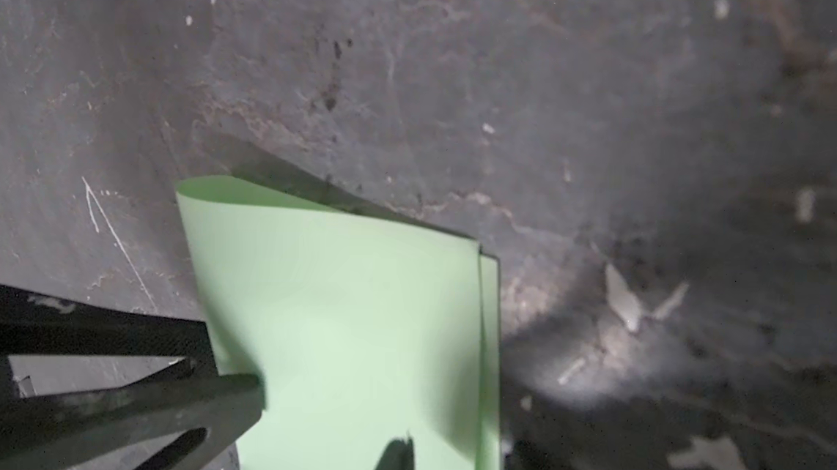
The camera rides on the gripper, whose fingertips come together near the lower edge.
How far ahead of the fingertips, in the direction they point, is the green sheet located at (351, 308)? Reply in plain English.
=> The remaining forward travel before the fingers are even with the green sheet is 1.1 inches.
Teleop check: in the wrist view, should I jog up or down to line up with the green sheet, and how far? Reply in plain English.
=> On the wrist cam picture, the green sheet is away from where the fingers aim, vertically, by 0.5 inches up.
Looking at the image, how far left or right of the fingertips is the green sheet? Reply in plain English.
=> The left/right displacement of the green sheet relative to the tool tip is 0.9 inches to the left.
